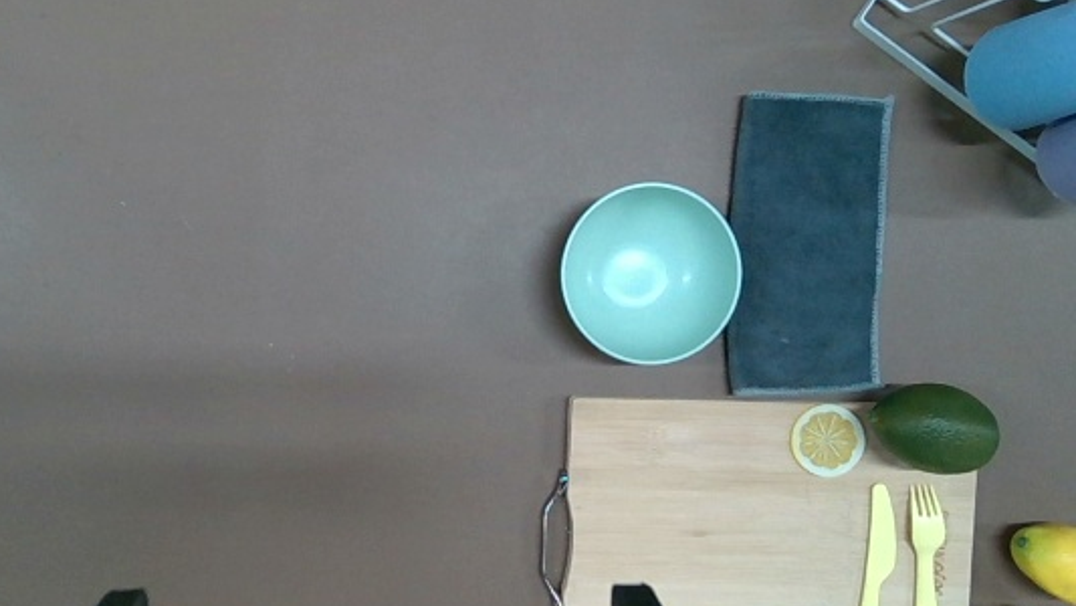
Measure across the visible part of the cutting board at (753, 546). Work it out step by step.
Real span ~ 32.0 cm
Endpoints: (572, 541), (970, 553)
Span in the image = sqrt((970 - 572)**2 + (553 - 541)**2) = 398 px
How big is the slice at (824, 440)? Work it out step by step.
Real span ~ 5.9 cm
Endpoints: (790, 440), (865, 440)
Span in the image = 865 - 790 = 75 px
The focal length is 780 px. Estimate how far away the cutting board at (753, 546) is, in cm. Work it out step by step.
Distance from the camera = focal length * real span / span in the image = 780 * 32.0 / 398 = 62.7 cm
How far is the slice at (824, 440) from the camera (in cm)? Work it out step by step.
Distance from the camera = focal length * real span / span in the image = 780 * 5.9 / 75 = 61.4 cm
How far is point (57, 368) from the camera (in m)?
0.624
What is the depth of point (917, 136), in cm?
61.5
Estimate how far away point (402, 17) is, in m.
0.612
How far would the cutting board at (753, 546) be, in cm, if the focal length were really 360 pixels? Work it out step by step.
Distance from the camera = focal length * real span / span in the image = 360 * 32.0 / 398 = 28.9 cm
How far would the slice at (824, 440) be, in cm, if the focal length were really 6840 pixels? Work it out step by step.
Distance from the camera = focal length * real span / span in the image = 6840 * 5.9 / 75 = 538.1 cm
